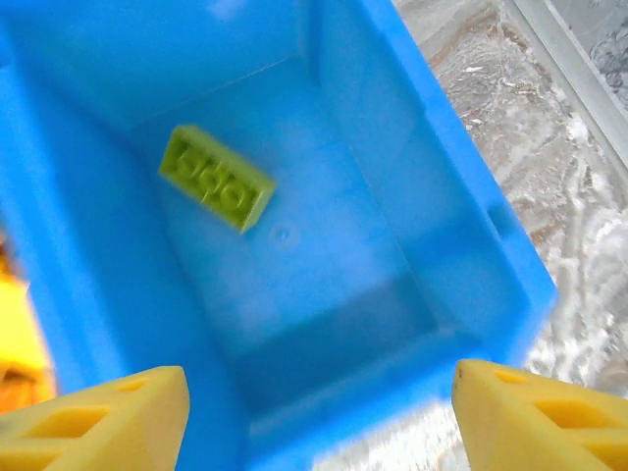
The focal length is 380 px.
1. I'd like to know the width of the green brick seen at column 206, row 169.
3.3 cm
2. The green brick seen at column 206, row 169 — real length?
6.5 cm.
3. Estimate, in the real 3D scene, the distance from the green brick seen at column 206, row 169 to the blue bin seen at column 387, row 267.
Close to 12.2 cm.
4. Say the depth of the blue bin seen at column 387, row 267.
The blue bin seen at column 387, row 267 sits about 23.8 cm away.
